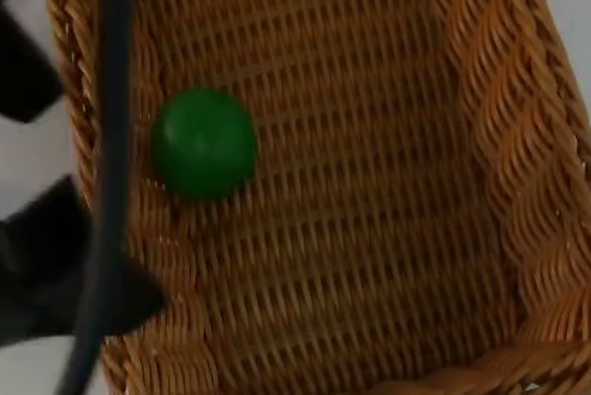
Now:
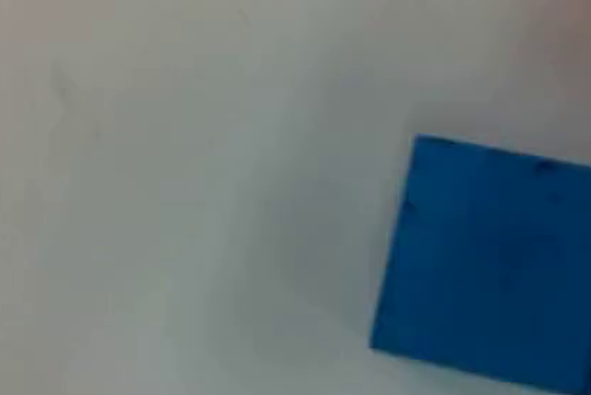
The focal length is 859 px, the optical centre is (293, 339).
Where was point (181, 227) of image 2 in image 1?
out of view
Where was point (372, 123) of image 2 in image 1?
out of view
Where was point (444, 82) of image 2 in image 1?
out of view
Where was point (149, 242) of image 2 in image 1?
out of view
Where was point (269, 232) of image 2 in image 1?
out of view
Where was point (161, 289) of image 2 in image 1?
out of view
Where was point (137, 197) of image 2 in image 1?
out of view
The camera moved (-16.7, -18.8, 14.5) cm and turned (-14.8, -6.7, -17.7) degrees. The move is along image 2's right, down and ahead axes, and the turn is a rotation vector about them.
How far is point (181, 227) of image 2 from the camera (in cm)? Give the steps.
Same point in image 1: out of view, so can't triangulate
Depth ≈ 24.5 cm
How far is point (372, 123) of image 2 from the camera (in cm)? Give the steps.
Same point in image 1: out of view, so can't triangulate
Depth ≈ 24.1 cm
